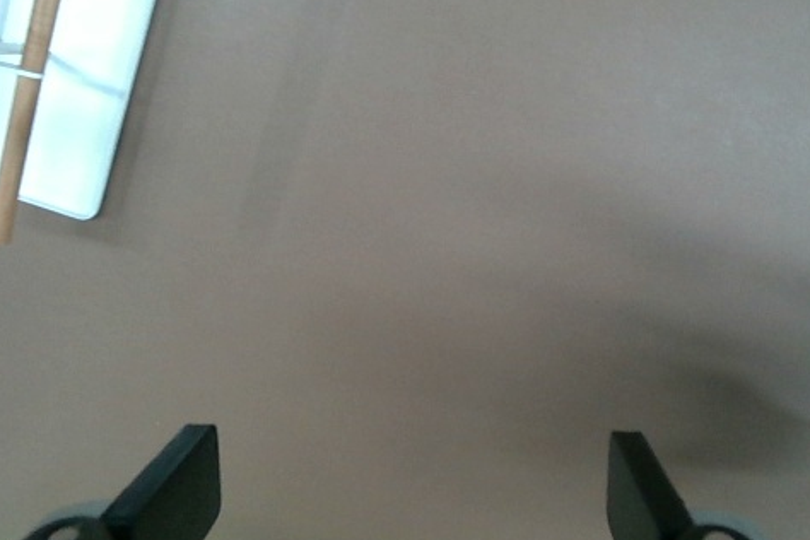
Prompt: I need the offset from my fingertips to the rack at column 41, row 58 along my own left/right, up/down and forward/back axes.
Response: 0.255 m to the left / 0.140 m up / 0.267 m forward

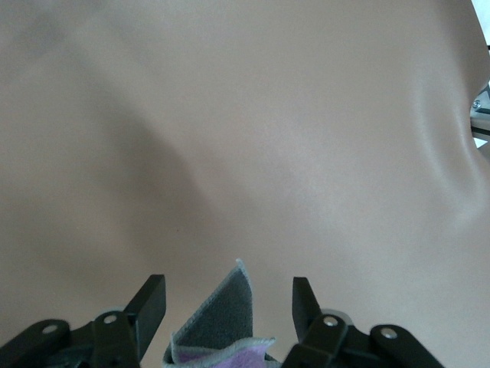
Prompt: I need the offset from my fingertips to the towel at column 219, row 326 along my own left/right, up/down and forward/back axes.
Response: 0.007 m to the left / 0.027 m down / 0.019 m forward

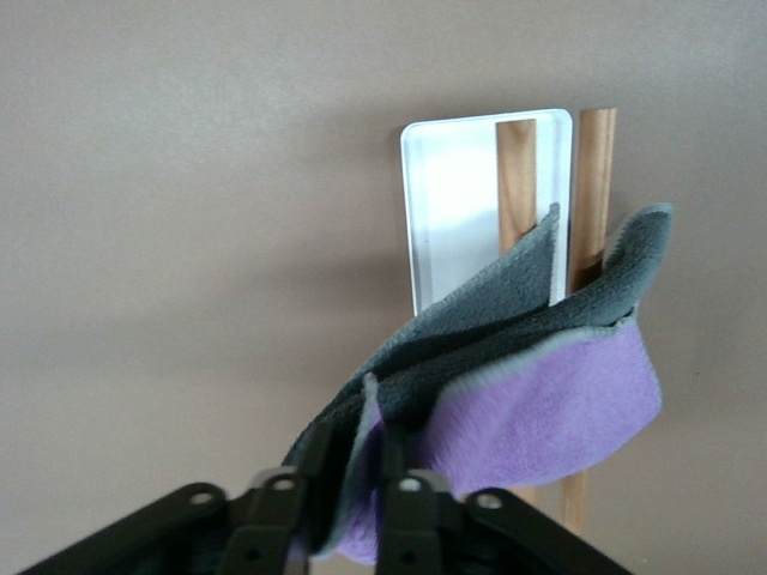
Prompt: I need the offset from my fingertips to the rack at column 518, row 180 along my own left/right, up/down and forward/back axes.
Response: 0.060 m to the right / 0.104 m up / 0.022 m forward

